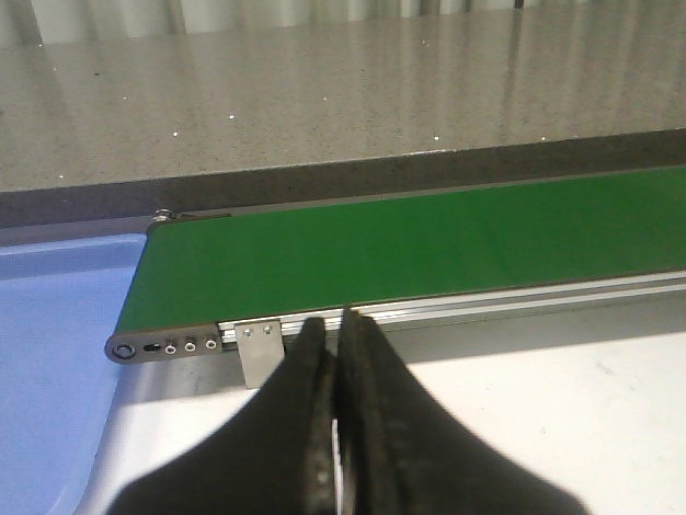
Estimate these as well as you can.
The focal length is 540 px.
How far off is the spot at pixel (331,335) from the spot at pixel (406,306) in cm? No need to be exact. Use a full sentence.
The real-world distance between the spot at pixel (406,306) and the spot at pixel (331,335) is approximately 6 centimetres.
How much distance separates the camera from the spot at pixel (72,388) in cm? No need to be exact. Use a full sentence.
From the viewpoint of this photo, the spot at pixel (72,388) is 44 centimetres away.
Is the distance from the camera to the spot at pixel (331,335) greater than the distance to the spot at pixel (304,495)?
yes
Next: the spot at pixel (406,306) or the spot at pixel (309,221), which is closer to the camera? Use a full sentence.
Looking at the spot at pixel (406,306) and the spot at pixel (309,221), what sits nearer the lens is the spot at pixel (406,306).
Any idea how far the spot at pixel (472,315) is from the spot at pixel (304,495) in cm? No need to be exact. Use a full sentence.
The spot at pixel (472,315) and the spot at pixel (304,495) sit about 37 centimetres from each other.
